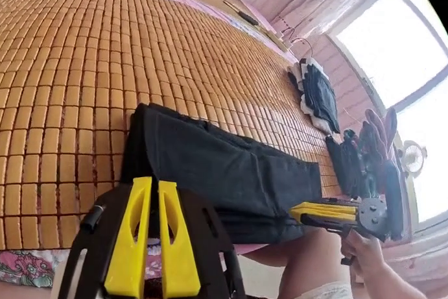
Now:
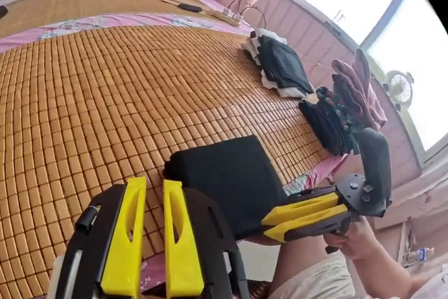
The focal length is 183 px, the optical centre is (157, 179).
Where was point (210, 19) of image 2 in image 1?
[263, 36]
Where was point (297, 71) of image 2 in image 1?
[332, 108]
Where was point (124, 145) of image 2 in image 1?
[176, 101]
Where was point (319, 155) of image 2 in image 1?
[335, 189]
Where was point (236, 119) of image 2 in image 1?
[278, 125]
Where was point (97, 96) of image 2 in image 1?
[155, 48]
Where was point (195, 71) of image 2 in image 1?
[248, 69]
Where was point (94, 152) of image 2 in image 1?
[143, 94]
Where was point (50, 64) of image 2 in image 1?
[111, 5]
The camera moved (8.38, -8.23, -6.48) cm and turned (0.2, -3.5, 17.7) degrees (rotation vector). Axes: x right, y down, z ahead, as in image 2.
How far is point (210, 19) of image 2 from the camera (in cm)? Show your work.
In image 1: (263, 36)
Lens distortion: too large to triangulate
Estimated depth ≈ 87.6 cm
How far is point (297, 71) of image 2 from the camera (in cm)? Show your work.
In image 1: (332, 108)
Lens distortion: too large to triangulate
Estimated depth ≈ 61.2 cm
